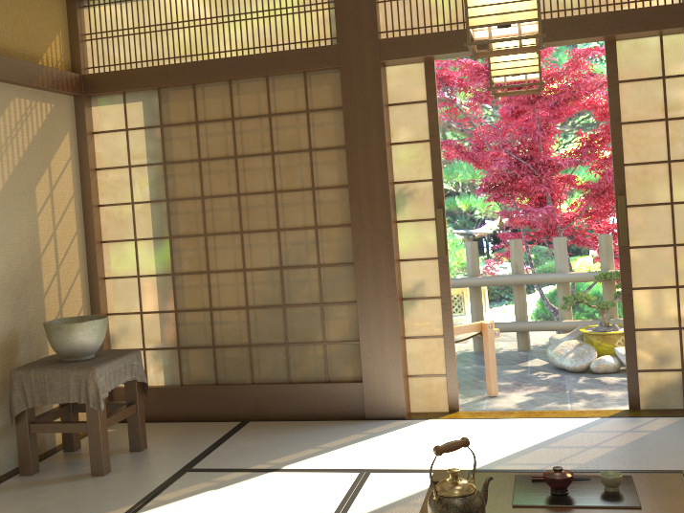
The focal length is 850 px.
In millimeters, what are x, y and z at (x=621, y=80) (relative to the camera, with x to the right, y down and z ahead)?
(1678, -1055, 5071)

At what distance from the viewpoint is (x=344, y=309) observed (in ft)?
17.9

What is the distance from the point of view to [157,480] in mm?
4447

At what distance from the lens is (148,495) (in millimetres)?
4229

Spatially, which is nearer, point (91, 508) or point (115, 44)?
point (91, 508)

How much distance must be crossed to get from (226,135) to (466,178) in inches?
247

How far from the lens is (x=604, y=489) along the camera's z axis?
288cm

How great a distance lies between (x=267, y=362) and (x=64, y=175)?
181cm

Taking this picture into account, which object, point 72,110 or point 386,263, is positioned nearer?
point 386,263

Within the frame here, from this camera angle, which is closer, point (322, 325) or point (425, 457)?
point (425, 457)

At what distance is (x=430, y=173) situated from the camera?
5.38m

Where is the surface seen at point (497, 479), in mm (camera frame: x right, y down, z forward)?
(559, 796, 3082)

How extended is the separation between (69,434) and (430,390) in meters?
2.24

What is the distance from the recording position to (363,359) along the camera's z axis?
5.37 meters

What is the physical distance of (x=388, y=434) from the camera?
4.99 m

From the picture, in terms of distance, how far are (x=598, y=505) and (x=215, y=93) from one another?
3758 millimetres

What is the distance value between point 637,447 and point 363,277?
186cm

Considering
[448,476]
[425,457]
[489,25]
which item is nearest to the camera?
[489,25]

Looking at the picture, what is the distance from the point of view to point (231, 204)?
18.3 feet

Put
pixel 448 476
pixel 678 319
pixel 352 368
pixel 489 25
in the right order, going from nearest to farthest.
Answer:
1. pixel 489 25
2. pixel 448 476
3. pixel 678 319
4. pixel 352 368

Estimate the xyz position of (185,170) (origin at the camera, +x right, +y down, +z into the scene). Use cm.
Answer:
(-105, -57, 564)

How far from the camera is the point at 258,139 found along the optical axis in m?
5.51

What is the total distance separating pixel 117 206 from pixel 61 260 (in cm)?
56
